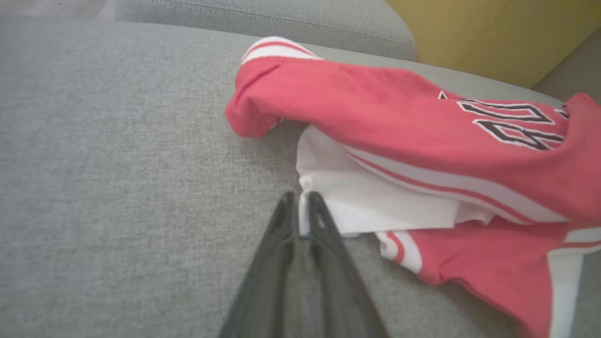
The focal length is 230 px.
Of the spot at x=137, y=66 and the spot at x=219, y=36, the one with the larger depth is the spot at x=219, y=36.
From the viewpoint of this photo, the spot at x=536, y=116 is 0.124 m away.
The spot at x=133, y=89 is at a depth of 0.123 m.
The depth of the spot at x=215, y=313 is 0.073 m.
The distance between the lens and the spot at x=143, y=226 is 0.082 m.
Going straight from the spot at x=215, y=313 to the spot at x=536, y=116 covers 0.188 m.
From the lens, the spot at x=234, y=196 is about 0.098 m away.
